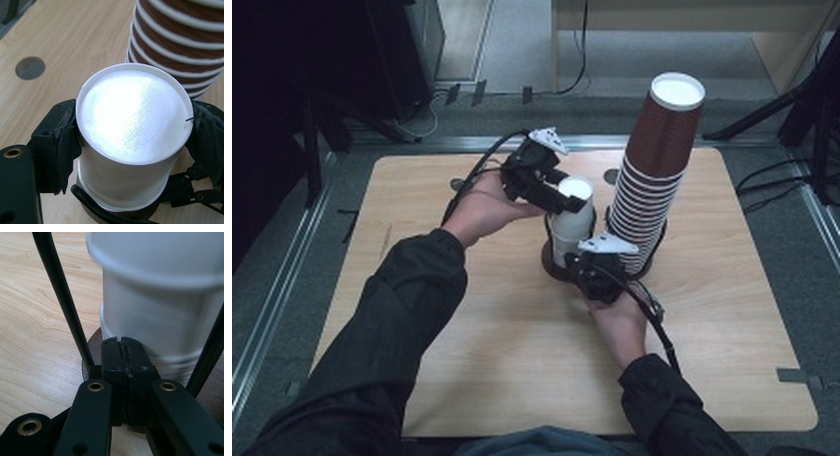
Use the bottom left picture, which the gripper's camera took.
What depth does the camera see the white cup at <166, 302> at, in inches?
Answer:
2.8 in
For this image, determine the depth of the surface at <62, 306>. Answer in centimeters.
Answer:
9.4 cm
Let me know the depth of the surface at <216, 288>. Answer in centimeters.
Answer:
6.3 cm
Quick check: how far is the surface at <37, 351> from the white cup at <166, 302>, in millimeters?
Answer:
145 mm
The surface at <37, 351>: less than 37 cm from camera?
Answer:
yes
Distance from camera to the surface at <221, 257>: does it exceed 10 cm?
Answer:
no
